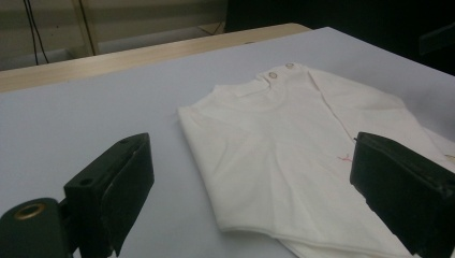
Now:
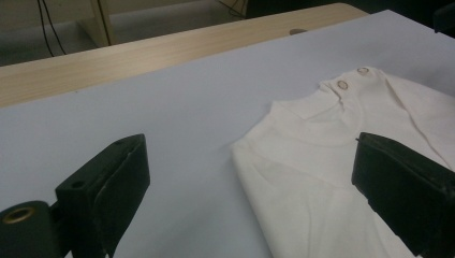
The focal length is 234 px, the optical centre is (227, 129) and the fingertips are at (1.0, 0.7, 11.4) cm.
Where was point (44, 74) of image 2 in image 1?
[41, 74]
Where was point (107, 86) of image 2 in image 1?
[92, 78]
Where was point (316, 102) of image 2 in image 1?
[250, 86]
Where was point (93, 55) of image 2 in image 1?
[82, 62]
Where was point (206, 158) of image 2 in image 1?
[160, 120]
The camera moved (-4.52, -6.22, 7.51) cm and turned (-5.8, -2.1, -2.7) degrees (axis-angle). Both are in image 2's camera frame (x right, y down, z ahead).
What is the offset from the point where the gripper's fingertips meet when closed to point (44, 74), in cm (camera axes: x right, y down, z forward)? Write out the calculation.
In image 1: (41, 74)
Lens distortion: small
Corrected for the turn = (41, 74) rotated by (5.8, 2.1, 2.7) degrees = (52, 42)
Parallax in y = 42 - 74 = -32 px
Pixels from centre = 42 - 129 = -87 px
Depth = (focal length * move down - pixels from centre * move ahead) / parallax = (234 * (-6.22) - (-87) * 7.51) / (-32) = (-1455.48 - (-653.37)) / (-32) = -802.11 / (-32) = 25.1 cm
Right of the camera ~ -19.9 cm
Down from the camera ~ -5.9 cm
Offset = (right, down, depth) - fingertips = (-19.9, -5.9, 25.1) - (1.0, 0.7, 11.4) = (-20.9, -6.6, 13.7) cm
If I closed now, would that point be between the fingertips? no
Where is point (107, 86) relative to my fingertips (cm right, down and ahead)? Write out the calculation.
In image 1: (92, 78)
Lens distortion: small
Corrected for the turn = (92, 78) rotated by (5.8, 2.1, 2.7) degrees = (103, 48)
Parallax in y = 48 - 86 = -38 px
Pixels from centre = 48 - 129 = -81 px
Depth = (focal length * move down - pixels from centre * move ahead) / parallax = (234 * (-6.22) - (-81) * 7.51) / (-38) = (-1455.48 - (-608.31)) / (-38) = -847.17 / (-38) = 22.3 cm
Right of the camera = (x - centre x) * depth / focal length = (107 - 227) * 22.3 / 234 = -11.4 cm
Down from the camera = (y - centre y) * depth / focal length = (86 - 129) * 22.3 / 234 = -4.1 cm
Offset = (right, down, depth) - fingertips = (-11.4, -4.1, 22.3) - (1.0, 0.7, 11.4) = (-12.4, -4.8, 10.9) cm
If I closed now, would that point be between the fingertips? no
